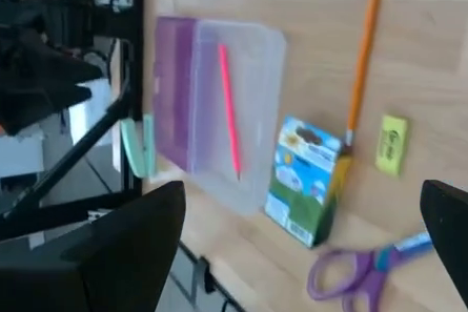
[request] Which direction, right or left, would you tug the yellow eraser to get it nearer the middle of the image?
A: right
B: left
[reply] B
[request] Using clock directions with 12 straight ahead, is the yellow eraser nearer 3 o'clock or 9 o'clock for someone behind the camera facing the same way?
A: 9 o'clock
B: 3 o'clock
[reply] B
